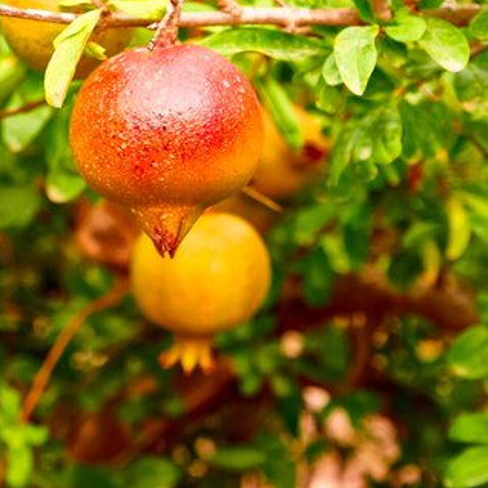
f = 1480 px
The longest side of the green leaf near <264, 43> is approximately 5 cm.
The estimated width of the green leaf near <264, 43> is 1 cm.
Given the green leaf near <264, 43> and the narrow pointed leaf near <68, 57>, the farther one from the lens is the green leaf.
